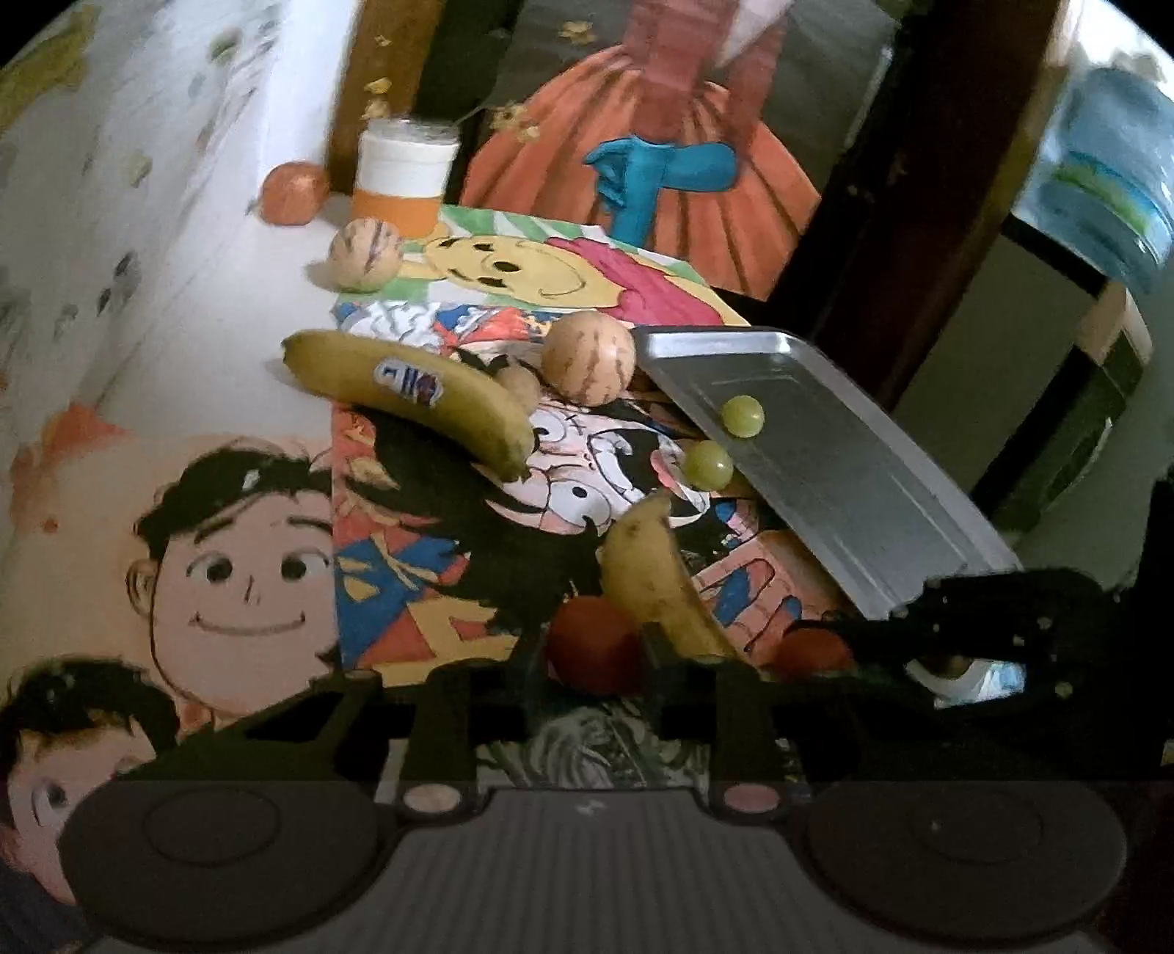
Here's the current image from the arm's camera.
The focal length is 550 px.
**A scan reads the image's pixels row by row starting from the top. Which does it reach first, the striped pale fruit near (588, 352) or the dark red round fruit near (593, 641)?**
the striped pale fruit

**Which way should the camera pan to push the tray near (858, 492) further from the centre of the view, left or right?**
left

